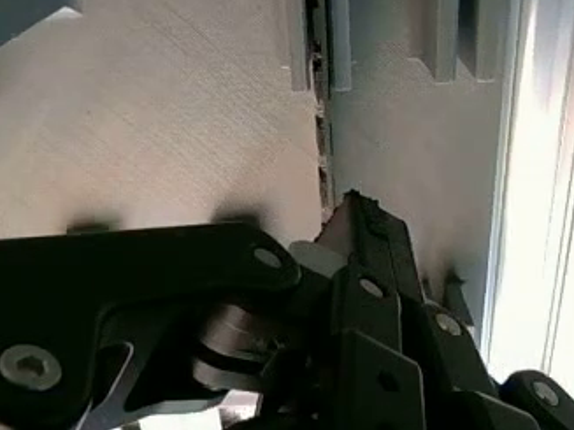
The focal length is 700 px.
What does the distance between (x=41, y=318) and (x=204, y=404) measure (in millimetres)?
36

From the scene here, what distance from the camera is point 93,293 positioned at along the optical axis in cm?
9.2

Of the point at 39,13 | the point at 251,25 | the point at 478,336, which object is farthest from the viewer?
the point at 478,336

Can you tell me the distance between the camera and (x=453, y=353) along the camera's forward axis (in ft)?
0.380

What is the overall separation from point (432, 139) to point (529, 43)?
0.037 m

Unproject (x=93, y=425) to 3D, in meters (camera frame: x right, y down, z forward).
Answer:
(-0.027, 0.030, 0.096)

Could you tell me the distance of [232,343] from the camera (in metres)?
0.111

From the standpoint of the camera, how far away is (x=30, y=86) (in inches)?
7.89

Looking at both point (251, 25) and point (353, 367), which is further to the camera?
point (251, 25)

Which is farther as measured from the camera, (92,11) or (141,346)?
(92,11)

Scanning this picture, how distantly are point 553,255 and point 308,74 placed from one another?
111 millimetres

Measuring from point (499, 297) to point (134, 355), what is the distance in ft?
0.547

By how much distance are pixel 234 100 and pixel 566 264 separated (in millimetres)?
122

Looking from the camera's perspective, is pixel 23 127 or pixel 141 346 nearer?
pixel 141 346

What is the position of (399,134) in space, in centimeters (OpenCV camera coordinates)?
(3.3, -2.3, 20.6)

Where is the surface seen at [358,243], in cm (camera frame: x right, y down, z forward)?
(1.5, 0.6, 14.4)

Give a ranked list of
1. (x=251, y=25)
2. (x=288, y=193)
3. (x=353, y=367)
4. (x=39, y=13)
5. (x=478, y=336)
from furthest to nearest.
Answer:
1. (x=478, y=336)
2. (x=288, y=193)
3. (x=251, y=25)
4. (x=39, y=13)
5. (x=353, y=367)

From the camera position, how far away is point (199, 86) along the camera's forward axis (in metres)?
0.200

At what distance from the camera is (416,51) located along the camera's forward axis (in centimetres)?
19.5

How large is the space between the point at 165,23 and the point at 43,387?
13.6cm

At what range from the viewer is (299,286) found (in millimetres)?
121

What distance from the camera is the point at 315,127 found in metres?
0.205

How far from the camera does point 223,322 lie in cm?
10.9
